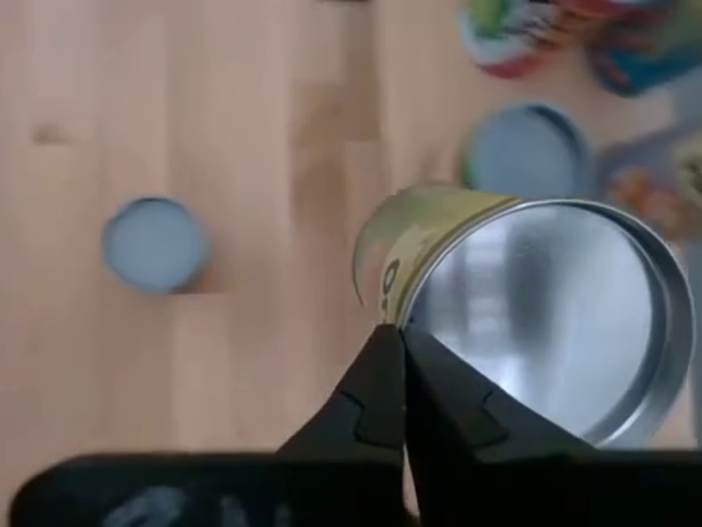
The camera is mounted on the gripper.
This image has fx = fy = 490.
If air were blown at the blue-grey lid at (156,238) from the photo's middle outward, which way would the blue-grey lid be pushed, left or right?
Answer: left
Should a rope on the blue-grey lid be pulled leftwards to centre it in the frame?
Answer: no
